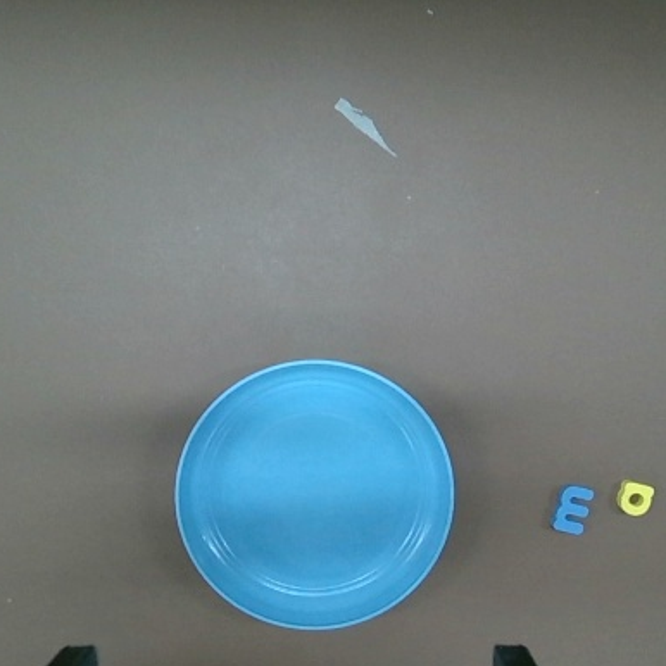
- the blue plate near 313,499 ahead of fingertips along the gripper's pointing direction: 13 inches
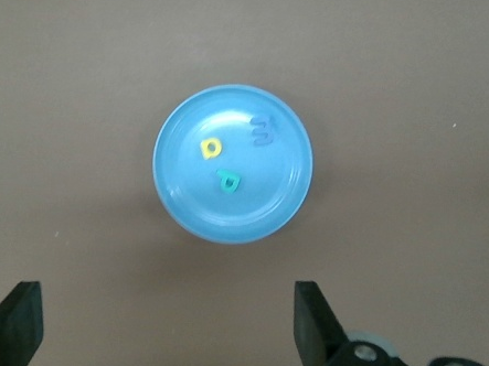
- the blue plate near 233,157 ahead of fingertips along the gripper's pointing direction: 15 inches
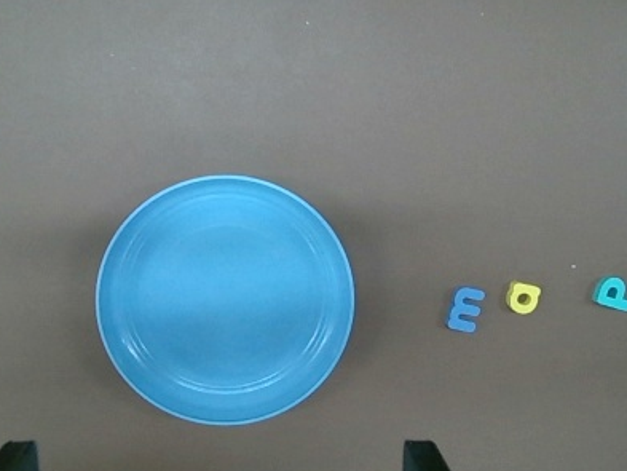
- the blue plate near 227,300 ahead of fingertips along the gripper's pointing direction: 13 inches
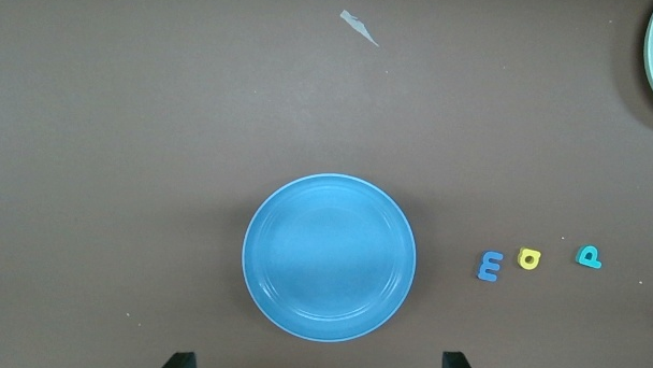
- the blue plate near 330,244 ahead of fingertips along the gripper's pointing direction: 13 inches
